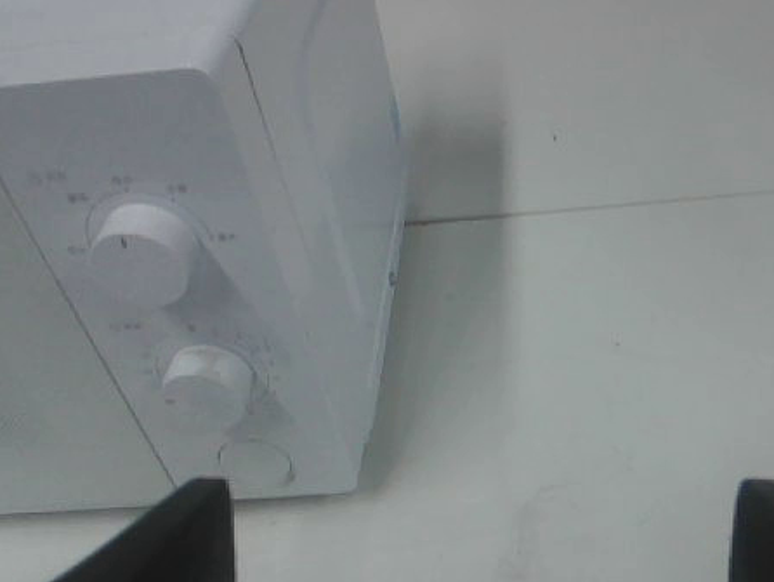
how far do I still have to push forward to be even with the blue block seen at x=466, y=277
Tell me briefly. The camera can't see the blue block from here.
